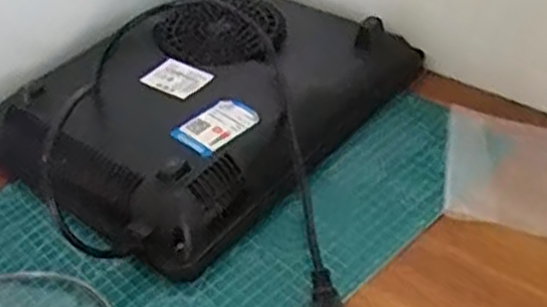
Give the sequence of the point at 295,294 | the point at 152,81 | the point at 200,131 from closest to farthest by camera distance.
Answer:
1. the point at 295,294
2. the point at 200,131
3. the point at 152,81

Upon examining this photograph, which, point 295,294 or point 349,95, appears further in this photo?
point 349,95

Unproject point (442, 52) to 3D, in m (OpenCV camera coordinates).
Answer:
(0.165, -0.100, 0.757)

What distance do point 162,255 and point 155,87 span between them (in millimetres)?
178

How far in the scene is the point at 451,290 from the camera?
21.83 inches

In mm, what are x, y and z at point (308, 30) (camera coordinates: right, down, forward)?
(37, -130, 805)

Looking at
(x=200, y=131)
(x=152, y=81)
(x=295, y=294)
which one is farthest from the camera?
(x=152, y=81)

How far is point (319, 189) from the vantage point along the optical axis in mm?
626

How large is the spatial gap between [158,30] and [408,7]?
9.84 inches

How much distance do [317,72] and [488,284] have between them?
24.2 cm

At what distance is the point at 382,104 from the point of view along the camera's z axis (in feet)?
2.36

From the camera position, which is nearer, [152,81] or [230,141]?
[230,141]

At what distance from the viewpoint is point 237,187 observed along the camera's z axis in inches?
23.77

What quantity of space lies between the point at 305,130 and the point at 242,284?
0.477ft

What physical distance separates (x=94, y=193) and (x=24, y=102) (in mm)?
118

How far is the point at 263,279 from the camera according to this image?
1.867 ft

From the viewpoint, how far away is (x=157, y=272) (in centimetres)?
58.1

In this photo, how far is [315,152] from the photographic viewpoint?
2.122 ft

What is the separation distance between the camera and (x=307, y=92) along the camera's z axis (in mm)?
653

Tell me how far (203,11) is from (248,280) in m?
0.30

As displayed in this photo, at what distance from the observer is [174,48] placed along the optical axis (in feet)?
2.40

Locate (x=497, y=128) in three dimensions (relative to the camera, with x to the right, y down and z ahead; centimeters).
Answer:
(19.6, -2.2, 67.7)
